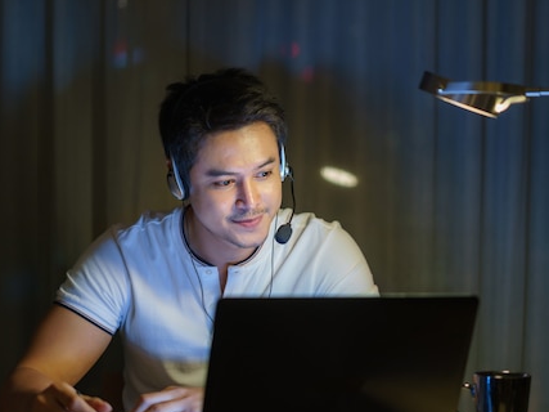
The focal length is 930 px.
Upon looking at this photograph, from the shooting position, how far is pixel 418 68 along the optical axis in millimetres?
2519

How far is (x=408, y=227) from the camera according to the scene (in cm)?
252

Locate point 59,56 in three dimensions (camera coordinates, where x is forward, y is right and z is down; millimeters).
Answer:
(2496, -572, -400)

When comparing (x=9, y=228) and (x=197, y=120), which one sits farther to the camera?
(x=9, y=228)

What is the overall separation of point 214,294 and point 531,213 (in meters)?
0.95

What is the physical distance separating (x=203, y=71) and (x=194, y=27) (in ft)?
0.39

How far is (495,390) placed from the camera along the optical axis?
4.74 ft

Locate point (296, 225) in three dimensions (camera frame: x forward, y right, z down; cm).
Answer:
(226, 5, 5)

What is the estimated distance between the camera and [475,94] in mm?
1637

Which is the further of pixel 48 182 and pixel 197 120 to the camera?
pixel 48 182

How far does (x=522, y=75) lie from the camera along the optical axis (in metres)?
2.50

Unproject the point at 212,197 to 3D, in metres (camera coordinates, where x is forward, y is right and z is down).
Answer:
(2.05, -0.14, -0.02)

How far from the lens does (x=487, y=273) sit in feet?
8.30

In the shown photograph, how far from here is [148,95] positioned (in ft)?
8.28

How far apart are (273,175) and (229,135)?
132mm

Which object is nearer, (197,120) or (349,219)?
(197,120)

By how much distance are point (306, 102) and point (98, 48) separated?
58 centimetres

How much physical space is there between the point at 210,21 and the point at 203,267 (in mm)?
727

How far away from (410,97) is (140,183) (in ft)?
2.54

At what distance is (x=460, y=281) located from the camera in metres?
2.52

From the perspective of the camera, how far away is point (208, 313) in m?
2.14
